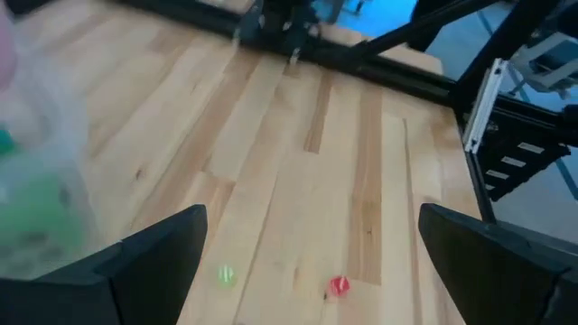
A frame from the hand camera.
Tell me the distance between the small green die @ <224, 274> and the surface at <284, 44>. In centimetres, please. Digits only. 39.2
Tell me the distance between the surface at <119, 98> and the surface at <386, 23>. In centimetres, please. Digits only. 293.0
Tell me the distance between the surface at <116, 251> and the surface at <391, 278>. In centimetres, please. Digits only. 29.2
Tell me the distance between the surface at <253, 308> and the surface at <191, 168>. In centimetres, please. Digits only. 16.8
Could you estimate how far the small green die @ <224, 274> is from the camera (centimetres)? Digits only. 27.1
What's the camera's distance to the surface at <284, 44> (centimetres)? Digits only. 50.4
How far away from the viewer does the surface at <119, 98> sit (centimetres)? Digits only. 38.0
